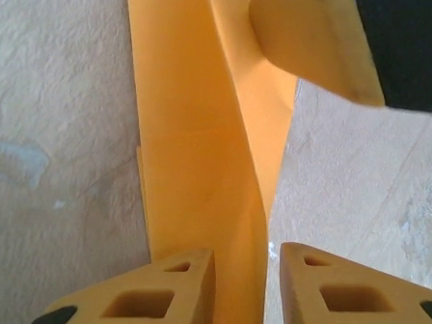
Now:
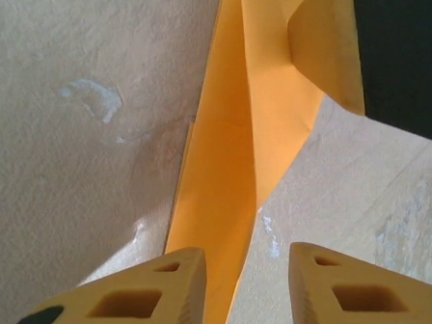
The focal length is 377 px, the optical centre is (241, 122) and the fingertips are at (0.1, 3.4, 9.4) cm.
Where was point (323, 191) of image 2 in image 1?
[328, 194]
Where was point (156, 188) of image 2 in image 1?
[120, 248]
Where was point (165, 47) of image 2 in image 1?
[90, 80]
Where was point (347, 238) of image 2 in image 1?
[368, 238]
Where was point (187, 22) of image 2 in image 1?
[112, 44]
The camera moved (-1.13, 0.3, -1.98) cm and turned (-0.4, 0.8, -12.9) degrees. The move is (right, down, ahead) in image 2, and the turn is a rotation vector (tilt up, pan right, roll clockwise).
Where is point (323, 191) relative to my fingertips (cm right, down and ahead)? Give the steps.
Match in image 1: (328, 194)
Lens distortion: small
Corrected for the turn = (328, 194) rotated by (0.4, -0.8, 12.9) degrees = (305, 208)
Shift in x = 305 - 323 = -18 px
Pixels from centre = 305 - 241 = 64 px
Depth = (focal length · move right - pixels from centre · move ahead) / shift = (377 · (-1.13) - 64 · (-1.98)) / (-18) = (-426.01 - (-126.72)) / (-18) = -299.29 / (-18) = 16.6 cm
Right of the camera = (x - centre x) · depth / focal length = (323 - 241) · 16.6 / 377 = 3.6 cm
Down from the camera = (y - centre y) · depth / focal length = (191 - 122) · 16.6 / 377 = 3.0 cm
From the fingertips = (right, down, depth) - fingertips = (3.6, 3.0, 16.6) - (0.1, 3.4, 9.4) = (3.5, -0.4, 7.2) cm
Between the fingers? no
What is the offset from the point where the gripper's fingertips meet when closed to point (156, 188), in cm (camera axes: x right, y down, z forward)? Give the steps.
Match in image 1: (120, 248)
Lens distortion: small
Corrected for the turn = (120, 248) rotated by (0.4, -0.8, 12.9) degrees = (90, 215)
Shift in x = 90 - 156 = -66 px
Pixels from centre = 90 - 241 = -151 px
Depth = (focal length · move right - pixels from centre · move ahead) / shift = (377 · (-1.13) - (-151) · (-1.98)) / (-66) = (-426.01 - 298.98) / (-66) = -724.99 / (-66) = 11.0 cm
Right of the camera = (x - centre x) · depth / focal length = (156 - 241) · 11.0 / 377 = -2.5 cm
Down from the camera = (y - centre y) · depth / focal length = (188 - 122) · 11.0 / 377 = 1.9 cm
From the fingertips = (right, down, depth) - fingertips = (-2.5, 1.9, 11.0) - (0.1, 3.4, 9.4) = (-2.6, -1.5, 1.6) cm
Between the fingers? no
